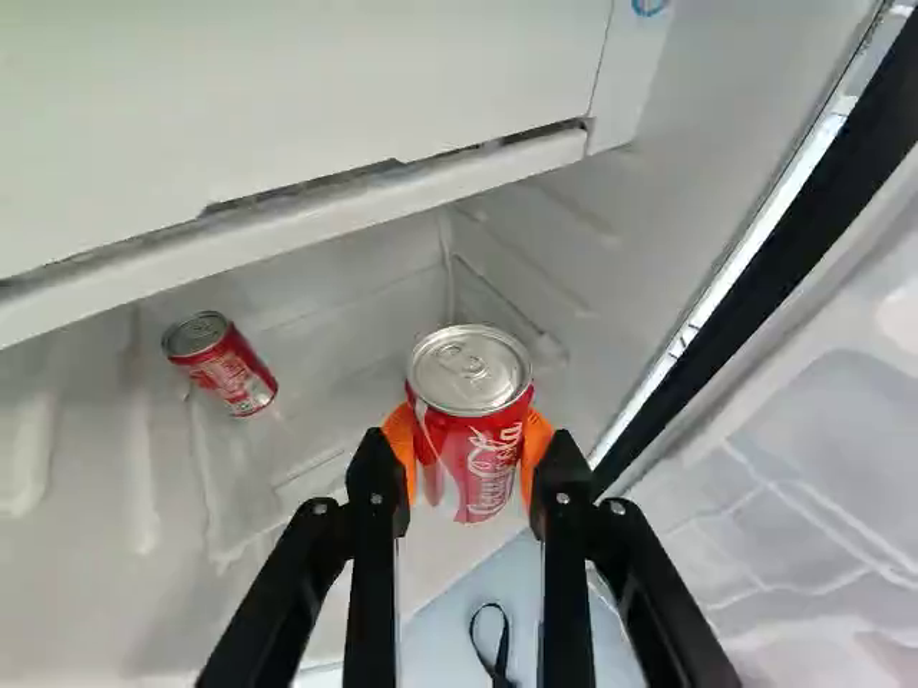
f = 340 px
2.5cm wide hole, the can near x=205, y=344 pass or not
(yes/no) no
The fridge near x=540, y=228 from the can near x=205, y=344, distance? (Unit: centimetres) Close to 32.8cm.
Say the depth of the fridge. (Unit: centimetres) I'd say 35.5cm.
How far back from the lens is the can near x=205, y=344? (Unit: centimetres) Roughly 29.4cm.
